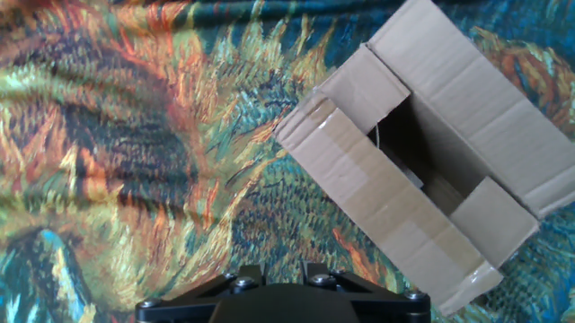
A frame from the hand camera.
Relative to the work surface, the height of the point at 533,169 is 15.3 cm.
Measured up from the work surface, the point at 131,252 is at 0.0 cm.
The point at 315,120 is 15.0 cm above the work surface.
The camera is 47.5 cm above the work surface.
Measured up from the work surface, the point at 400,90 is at 14.2 cm.
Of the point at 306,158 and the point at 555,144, the point at 306,158 is lower.
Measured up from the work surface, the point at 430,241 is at 14.9 cm.
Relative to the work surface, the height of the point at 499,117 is 16.1 cm.
